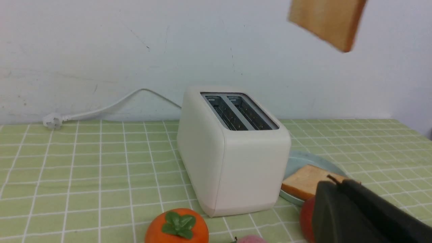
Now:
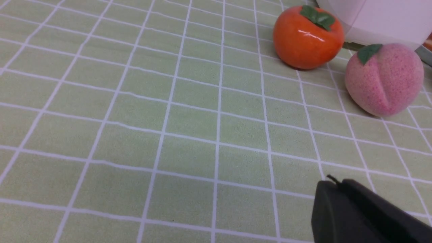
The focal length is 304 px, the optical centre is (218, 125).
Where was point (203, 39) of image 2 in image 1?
out of view
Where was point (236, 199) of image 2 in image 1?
out of view
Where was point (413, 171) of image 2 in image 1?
out of view
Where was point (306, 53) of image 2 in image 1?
out of view
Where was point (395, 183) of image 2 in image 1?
out of view
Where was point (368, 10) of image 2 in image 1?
[222, 195]
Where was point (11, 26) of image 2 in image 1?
out of view
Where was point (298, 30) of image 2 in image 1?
out of view
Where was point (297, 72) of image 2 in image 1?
out of view
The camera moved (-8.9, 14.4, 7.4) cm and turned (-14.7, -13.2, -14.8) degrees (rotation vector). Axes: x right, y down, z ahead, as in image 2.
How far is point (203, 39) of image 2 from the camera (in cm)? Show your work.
In image 1: out of view, so can't triangulate
Estimated depth ≈ 36.4 cm
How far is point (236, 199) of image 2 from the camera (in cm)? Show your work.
In image 1: out of view, so can't triangulate
Estimated depth ≈ 22.2 cm
